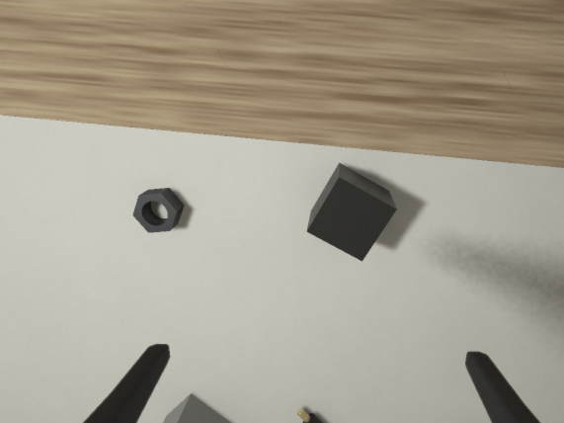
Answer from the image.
In gripper coordinates, how is the point at (29,52) offset from the fingertips in cm? Answer in JSON. Count right and down and forward as positive.
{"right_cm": -17.6, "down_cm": -8.8, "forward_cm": 16.8}
What lateral offset do the fingertips have to make up to be aligned with the nut in cm? Answer in JSON. Use signs: + is right.
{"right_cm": -11.3}
To line the hand up with the block at (351,212), how far left or right, and how far up or down in cm? Answer in JSON. Positive means right and down.
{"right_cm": 1.7, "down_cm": -0.1}
how much left or right till im lined up with the point at (465,300)
(in cm) Answer in JSON. Count right as positive.
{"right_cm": 10.2}
